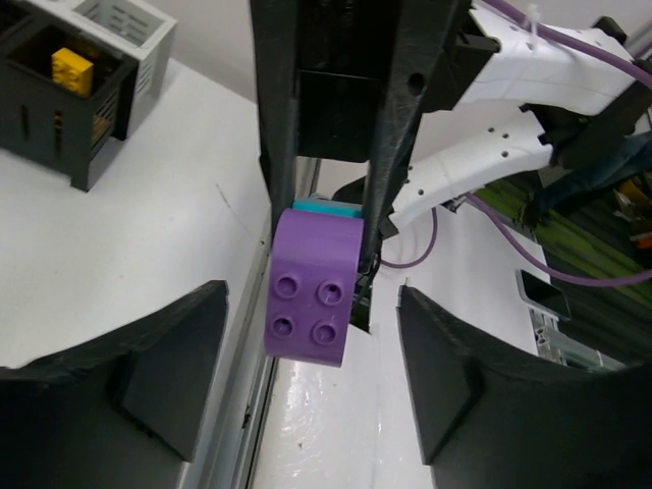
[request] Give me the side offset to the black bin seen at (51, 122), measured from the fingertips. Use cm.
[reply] left 27.0
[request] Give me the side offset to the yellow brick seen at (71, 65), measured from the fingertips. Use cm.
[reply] left 26.4
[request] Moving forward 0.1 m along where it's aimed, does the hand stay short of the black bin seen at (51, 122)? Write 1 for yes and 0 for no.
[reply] 1
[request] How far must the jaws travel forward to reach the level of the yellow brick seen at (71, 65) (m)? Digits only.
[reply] 0.328
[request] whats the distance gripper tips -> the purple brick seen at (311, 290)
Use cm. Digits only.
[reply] 0.2
